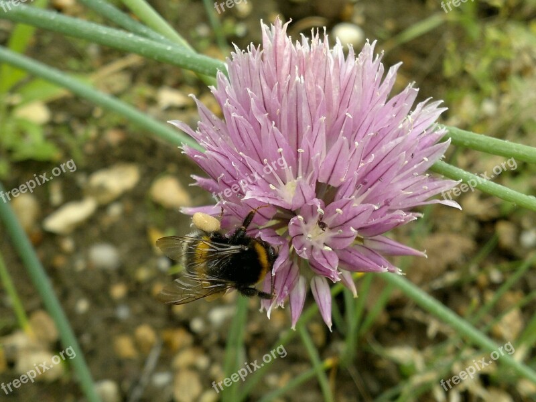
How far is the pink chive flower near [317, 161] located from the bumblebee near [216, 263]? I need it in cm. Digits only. 1.9
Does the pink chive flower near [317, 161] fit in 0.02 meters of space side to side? No
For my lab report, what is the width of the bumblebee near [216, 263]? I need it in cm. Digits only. 1.0
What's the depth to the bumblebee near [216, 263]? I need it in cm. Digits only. 9.8
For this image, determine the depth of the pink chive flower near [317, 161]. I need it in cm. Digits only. 9.1
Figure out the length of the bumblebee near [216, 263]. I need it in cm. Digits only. 1.6
